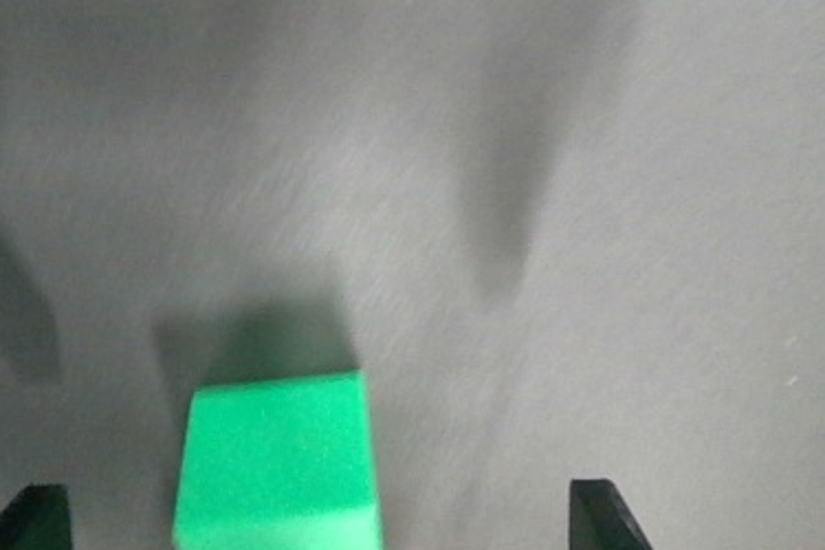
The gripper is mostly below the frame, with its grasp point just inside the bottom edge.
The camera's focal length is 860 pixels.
distance from camera to the green cube? A rough figure will do. Reply in plain English. Answer: From where the picture was taken, the green cube is about 15 cm away.
